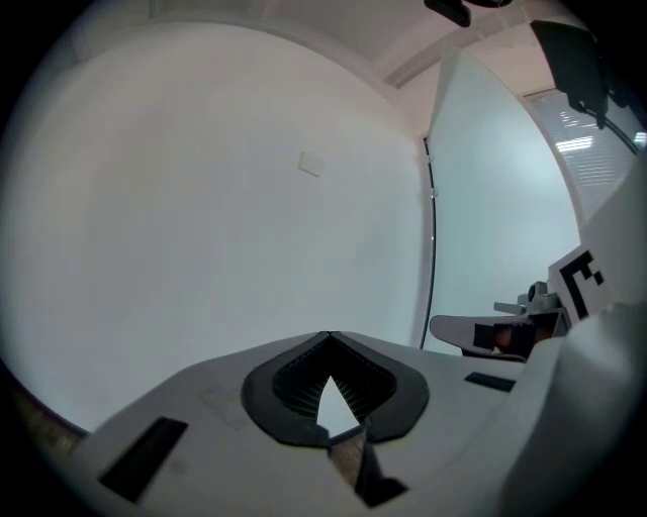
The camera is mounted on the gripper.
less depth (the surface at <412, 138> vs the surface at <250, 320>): surface at <250, 320>
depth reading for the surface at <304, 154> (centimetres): 52.7
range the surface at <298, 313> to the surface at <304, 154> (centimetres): 59.9
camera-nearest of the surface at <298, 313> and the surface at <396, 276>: surface at <298, 313>
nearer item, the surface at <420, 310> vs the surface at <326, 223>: surface at <326, 223>
